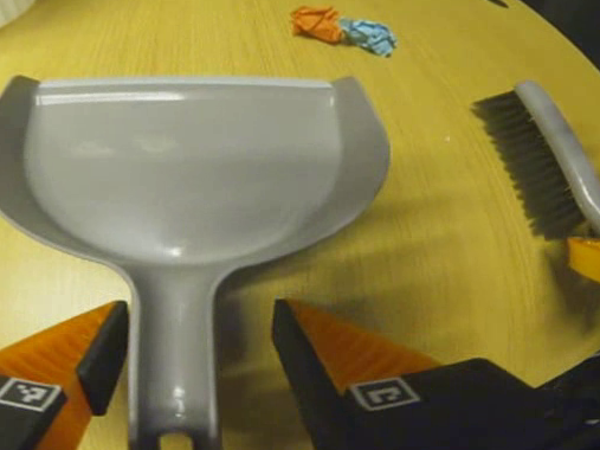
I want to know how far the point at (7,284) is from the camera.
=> approximately 12.9 centimeters
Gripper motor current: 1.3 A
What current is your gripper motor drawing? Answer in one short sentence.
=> My gripper motor is drawing 1.3 A.
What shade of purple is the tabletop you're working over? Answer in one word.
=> Yellowish
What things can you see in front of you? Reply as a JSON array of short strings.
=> ["dustpan", "brush", "crumpled orange paper", "crumpled blue paper", "table", "gripper fingers"]
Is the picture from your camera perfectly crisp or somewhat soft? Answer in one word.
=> Soft
